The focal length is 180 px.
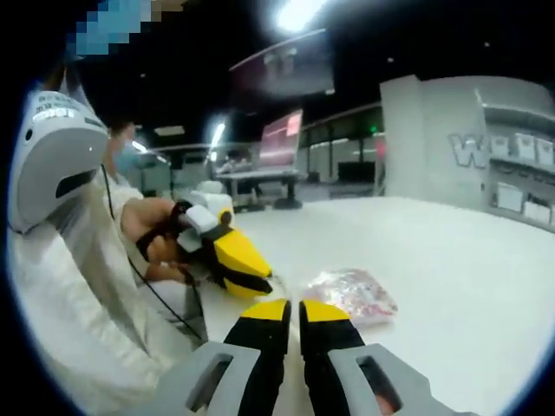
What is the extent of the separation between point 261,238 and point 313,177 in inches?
99.90

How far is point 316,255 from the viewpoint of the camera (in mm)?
271

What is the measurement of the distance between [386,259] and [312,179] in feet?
8.490

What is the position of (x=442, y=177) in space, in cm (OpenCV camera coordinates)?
(227.4, -57.4, 197.9)

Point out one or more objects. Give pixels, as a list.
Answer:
- white tabletop (460, 260)
- bag (351, 295)
- white garment (69, 286)

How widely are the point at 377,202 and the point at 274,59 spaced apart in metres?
0.856

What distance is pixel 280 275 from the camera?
215mm

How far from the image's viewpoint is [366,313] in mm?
117

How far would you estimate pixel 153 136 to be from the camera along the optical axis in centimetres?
304.3

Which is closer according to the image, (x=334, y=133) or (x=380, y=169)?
(x=380, y=169)

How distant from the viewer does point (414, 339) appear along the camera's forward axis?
0.311 ft

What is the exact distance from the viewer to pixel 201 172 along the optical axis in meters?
3.738

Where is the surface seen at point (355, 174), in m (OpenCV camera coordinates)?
(1.164, -0.729, 3.052)

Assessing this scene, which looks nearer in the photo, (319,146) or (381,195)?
(381,195)

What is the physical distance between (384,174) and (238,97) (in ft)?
8.713

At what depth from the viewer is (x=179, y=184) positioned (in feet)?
11.388

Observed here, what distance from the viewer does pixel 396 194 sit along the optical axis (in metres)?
2.562

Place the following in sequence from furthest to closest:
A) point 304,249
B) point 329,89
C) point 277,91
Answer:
1. point 277,91
2. point 329,89
3. point 304,249
